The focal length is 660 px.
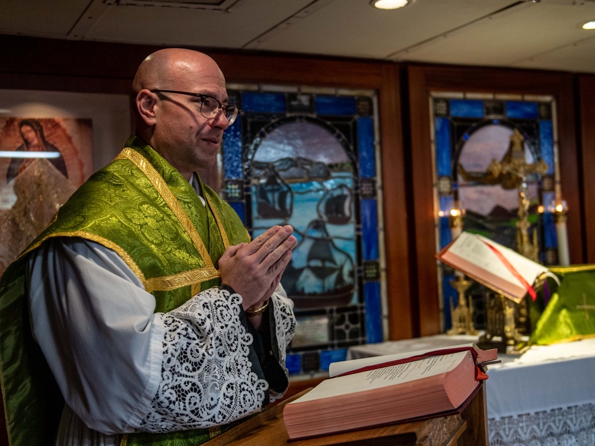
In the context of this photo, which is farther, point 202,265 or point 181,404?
point 202,265

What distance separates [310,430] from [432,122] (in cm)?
344

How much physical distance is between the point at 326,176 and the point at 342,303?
0.78 metres

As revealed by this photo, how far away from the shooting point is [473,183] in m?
4.44

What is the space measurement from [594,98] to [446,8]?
223 centimetres

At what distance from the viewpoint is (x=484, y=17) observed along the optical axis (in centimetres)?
340

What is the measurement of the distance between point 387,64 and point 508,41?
2.41 feet

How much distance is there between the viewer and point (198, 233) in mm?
1859

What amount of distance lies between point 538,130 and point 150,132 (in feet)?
11.7

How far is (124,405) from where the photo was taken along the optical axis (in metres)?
1.43

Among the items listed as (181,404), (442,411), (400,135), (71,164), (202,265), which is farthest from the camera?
(400,135)

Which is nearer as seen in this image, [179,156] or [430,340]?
[179,156]

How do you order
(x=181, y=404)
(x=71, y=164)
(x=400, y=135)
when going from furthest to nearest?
(x=400, y=135)
(x=71, y=164)
(x=181, y=404)

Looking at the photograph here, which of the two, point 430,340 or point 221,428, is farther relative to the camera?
point 430,340

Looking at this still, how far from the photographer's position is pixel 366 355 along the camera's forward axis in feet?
11.9

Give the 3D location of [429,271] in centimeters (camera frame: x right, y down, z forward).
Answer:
(85, 31, 426)

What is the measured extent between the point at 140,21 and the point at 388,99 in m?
1.70

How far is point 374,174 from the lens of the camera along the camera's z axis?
4169mm

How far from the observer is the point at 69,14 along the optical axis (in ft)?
9.84

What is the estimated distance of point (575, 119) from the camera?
486cm

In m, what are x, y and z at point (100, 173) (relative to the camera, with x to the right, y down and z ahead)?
(-0.55, -0.14, 1.82)

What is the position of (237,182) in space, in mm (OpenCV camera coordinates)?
(-343, -231, 3788)

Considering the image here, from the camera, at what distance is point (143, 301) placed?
1477mm
